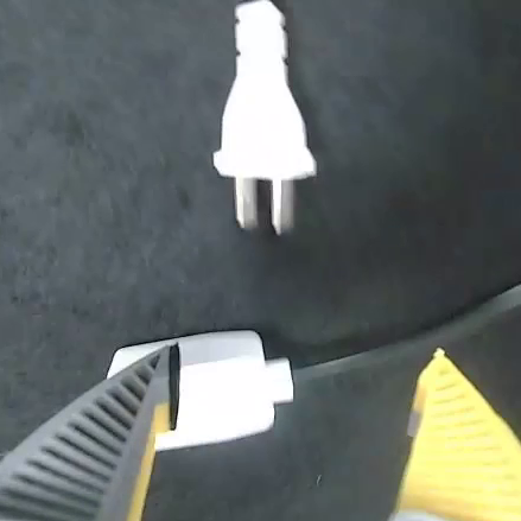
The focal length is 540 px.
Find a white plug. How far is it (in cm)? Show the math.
Pixel: (264, 125)
Endpoints: (235, 26), (280, 234)
Size in pixels = sqrt((280 - 235)**2 + (234 - 26)**2) = 213 px
True size ~ 5.6 cm
Distance = focal length * true size / size in pixels = 540 * 5.6 / 213 = 14.2 cm
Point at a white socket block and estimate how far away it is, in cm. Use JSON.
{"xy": [210, 386], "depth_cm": 16.4}
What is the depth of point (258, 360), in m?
0.165
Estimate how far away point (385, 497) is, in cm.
20.9
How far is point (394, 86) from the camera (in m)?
0.136
